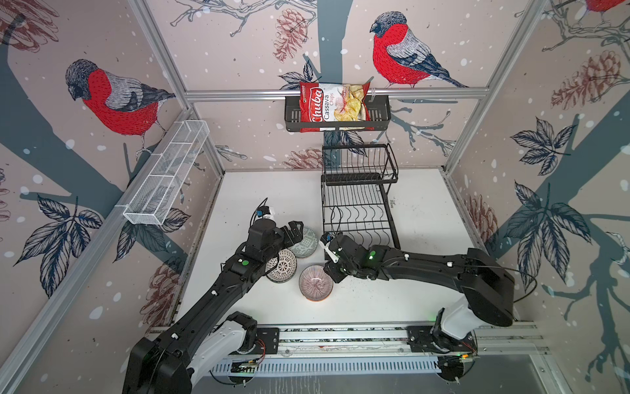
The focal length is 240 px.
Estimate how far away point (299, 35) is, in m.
0.821
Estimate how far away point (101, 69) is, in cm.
61.8
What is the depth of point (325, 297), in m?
0.779
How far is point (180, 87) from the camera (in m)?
0.904
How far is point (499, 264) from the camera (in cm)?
92.6
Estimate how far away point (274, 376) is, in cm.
69.7
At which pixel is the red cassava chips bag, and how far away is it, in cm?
(319, 102), 88.3 cm
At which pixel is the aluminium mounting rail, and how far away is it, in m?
(525, 339), 0.760 m
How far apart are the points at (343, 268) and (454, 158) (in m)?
0.873
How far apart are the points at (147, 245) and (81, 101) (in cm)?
44.1
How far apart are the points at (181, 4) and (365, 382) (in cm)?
126.1
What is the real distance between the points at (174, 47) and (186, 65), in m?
0.076
